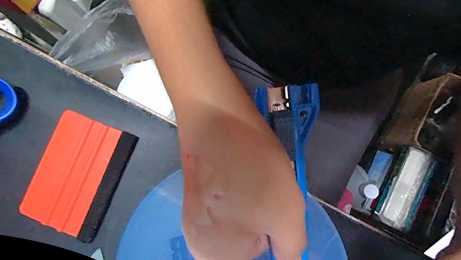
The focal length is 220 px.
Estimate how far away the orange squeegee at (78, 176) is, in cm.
19.2
